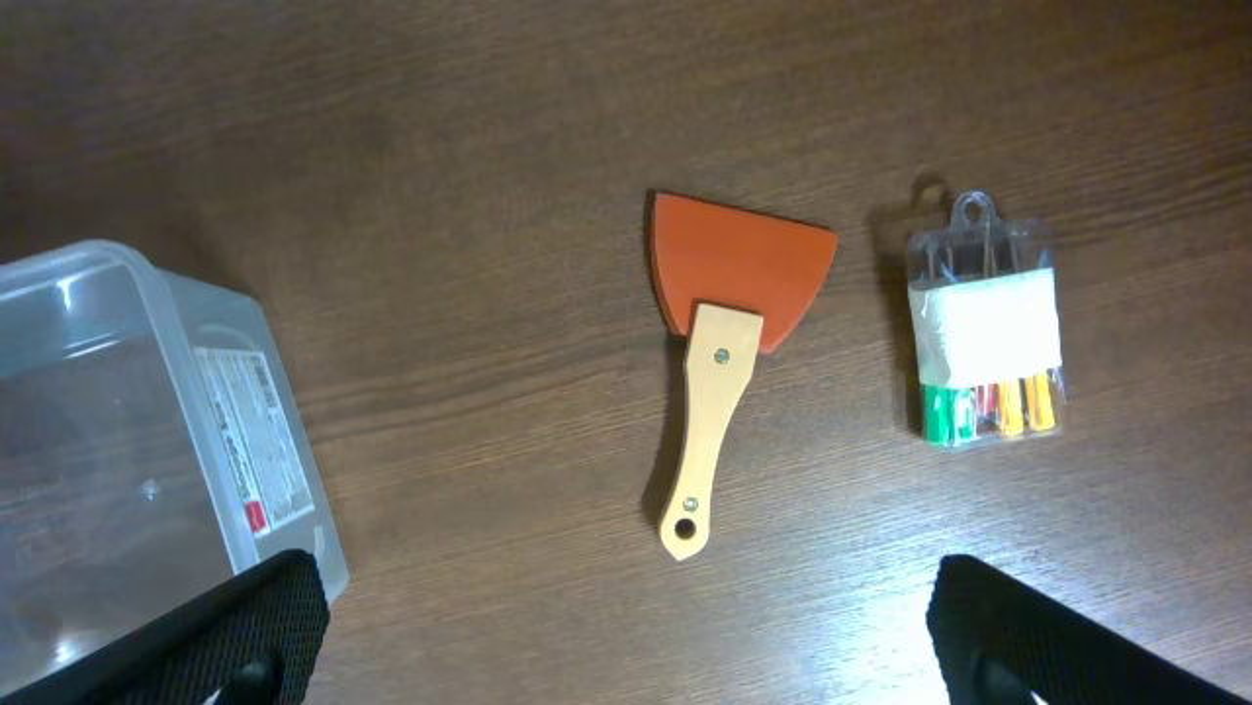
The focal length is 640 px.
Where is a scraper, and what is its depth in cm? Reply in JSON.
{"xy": [718, 382], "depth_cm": 32.1}
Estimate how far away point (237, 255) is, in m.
0.34
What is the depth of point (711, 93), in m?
0.34
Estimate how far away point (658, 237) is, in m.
0.33
